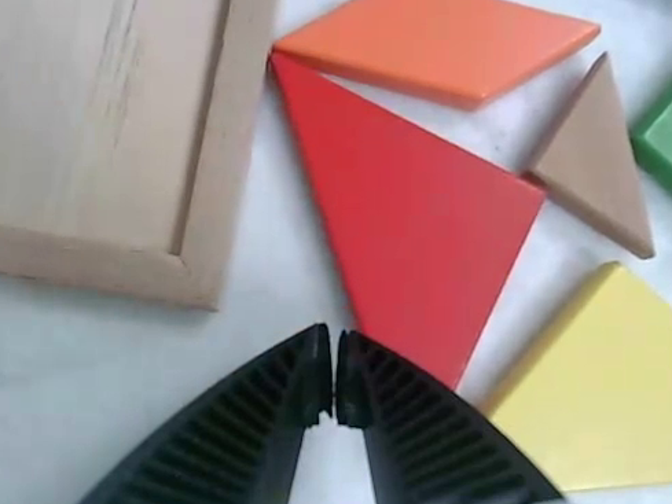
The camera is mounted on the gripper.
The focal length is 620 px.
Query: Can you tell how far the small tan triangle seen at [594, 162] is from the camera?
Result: That's 156 millimeters.
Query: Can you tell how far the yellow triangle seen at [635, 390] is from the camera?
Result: That's 150 millimeters.
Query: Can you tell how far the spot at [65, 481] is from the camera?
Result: That's 148 millimeters.
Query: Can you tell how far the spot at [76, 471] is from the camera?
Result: That's 148 millimeters.
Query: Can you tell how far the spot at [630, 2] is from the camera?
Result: That's 170 millimeters.
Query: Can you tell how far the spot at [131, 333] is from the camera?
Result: That's 151 millimeters.
